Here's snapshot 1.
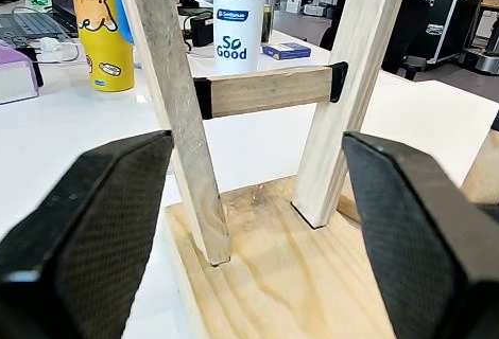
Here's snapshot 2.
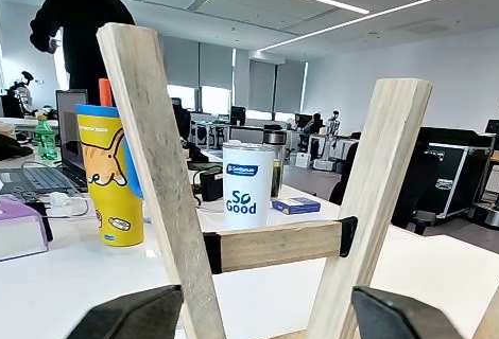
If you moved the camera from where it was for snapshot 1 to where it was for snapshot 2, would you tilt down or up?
up

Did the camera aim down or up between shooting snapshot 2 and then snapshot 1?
down

